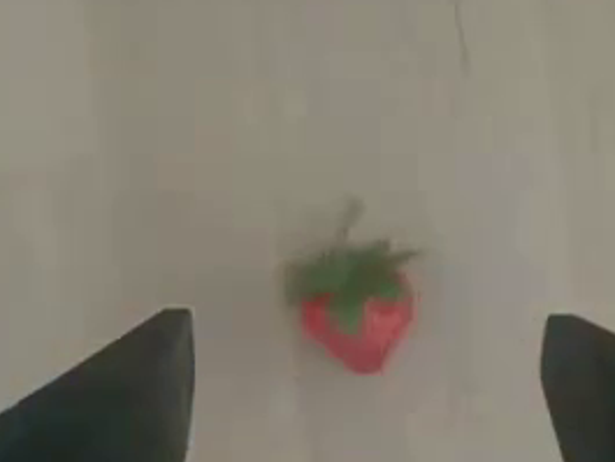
Question: How far from the camera would you say the loose strawberry at <356, 312> is? Roughly is fine.
Answer: 9 inches

Question: I'd like the distance from the camera to the spot at <507, 409>. Roughly is fine.
Answer: 9 inches

Question: Could you estimate how far the spot at <546, 432> is from the camera? Roughly is fine.
Answer: 9 inches

Question: Kindly provide the distance between the spot at <507, 409> and the spot at <26, 19>. Roughly is fine.
Answer: 7 inches

Question: Camera-to-spot at <507, 435> range? Roughly is fine.
Answer: 9 inches

Question: Give me the range from the camera to the spot at <221, 226>. Roughly is fine.
Answer: 9 inches

Question: Find the distance between the loose strawberry at <356, 312> and the spot at <546, 432>. Roughly is fine.
Answer: 3 inches

